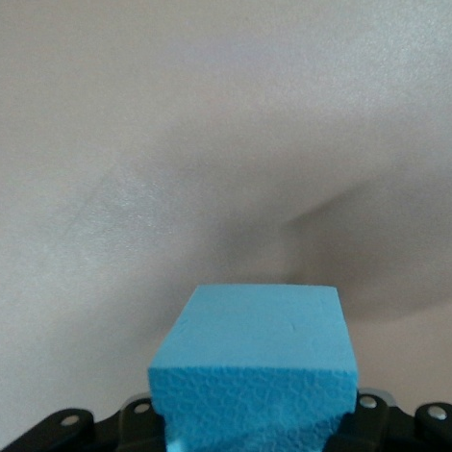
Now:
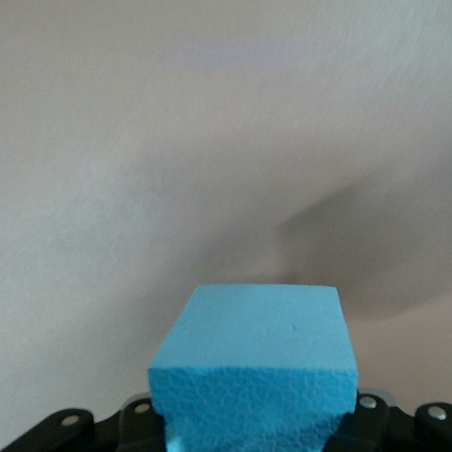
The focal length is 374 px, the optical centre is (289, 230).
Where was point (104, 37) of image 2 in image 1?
[9, 225]
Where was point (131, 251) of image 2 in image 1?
[42, 383]
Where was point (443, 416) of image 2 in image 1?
on the gripper
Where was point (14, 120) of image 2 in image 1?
out of view
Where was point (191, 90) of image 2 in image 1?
[82, 269]
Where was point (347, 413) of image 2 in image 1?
on the gripper
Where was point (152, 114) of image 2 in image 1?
[52, 284]
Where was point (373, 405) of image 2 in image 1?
on the gripper
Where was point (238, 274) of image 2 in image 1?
hidden
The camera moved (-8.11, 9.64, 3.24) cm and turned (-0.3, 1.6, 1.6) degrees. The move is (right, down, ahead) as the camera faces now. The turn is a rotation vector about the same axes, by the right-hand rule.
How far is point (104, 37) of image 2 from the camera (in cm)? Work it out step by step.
Same point in image 1: (9, 225)
Lens distortion: small
With the camera's turn undone = (9, 225) rotated by (0.3, -1.6, -1.6) degrees = (-8, 231)
Parallax in y = 231 − 37 = 194 px
Pixels from centre = 231 − 230 = 1 px
Depth = (focal length × move down − pixels from centre × move ahead) / parallax = (374 × 9.64 − 1 × 3.24) / 194 = (3605.36 − 3.24) / 194 = 3602.12 / 194 = 18.6 cm
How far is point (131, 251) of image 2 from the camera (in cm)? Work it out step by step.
Same point in image 1: (42, 383)
Lens distortion: small
With the camera's turn undone = (42, 383) rotated by (0.3, -1.6, -1.6) degrees = (32, 391)
Parallax in y = 391 − 251 = 140 px
Pixels from centre = 391 − 230 = 161 px
Depth = (focal length × move down − pixels from centre × move ahead) / parallax = (374 × 9.64 − 161 × 3.24) / 140 = (3605.36 − 521.64) / 140 = 3083.72 / 140 = 22.0 cm
